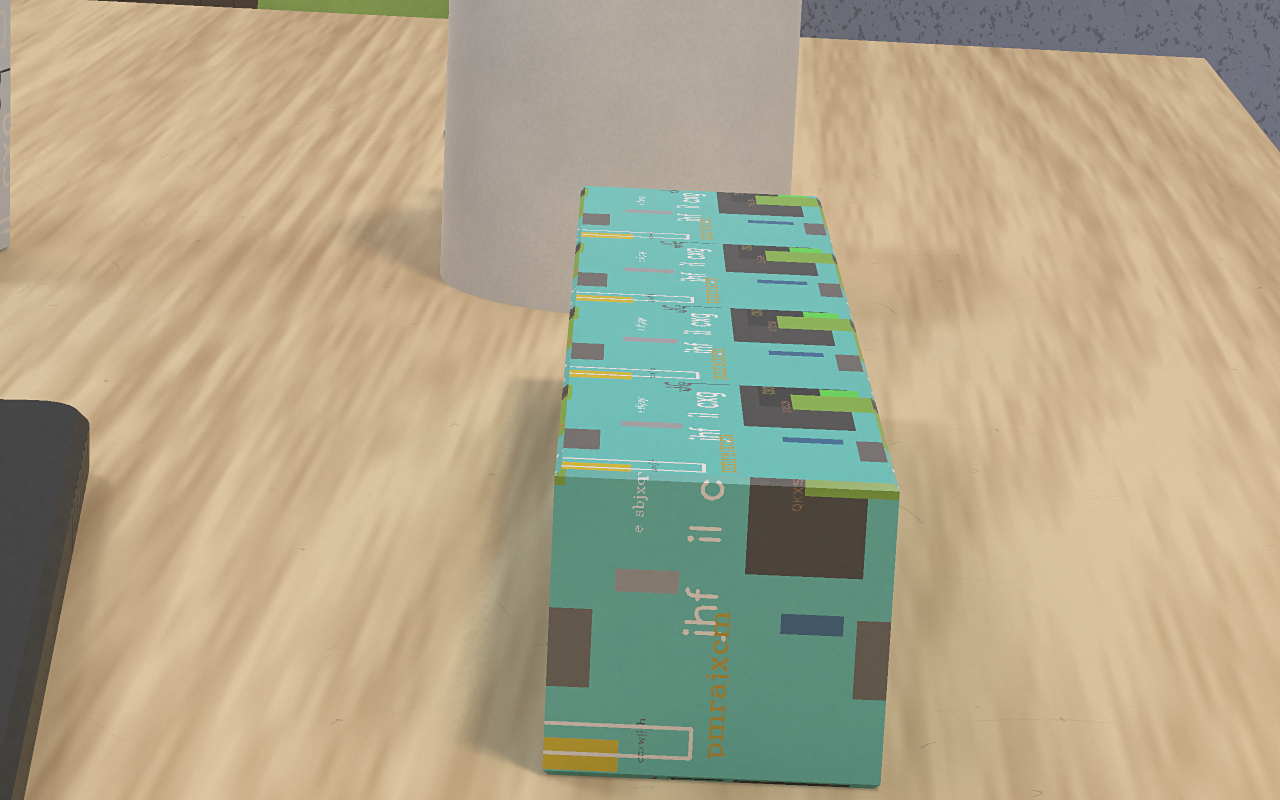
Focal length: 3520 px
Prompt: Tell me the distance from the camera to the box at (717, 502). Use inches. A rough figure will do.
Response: 18 in

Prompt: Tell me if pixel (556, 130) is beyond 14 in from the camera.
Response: Yes

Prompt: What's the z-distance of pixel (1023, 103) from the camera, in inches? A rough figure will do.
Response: 41 in

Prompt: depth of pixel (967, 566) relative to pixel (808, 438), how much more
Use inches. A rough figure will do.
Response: 4 in

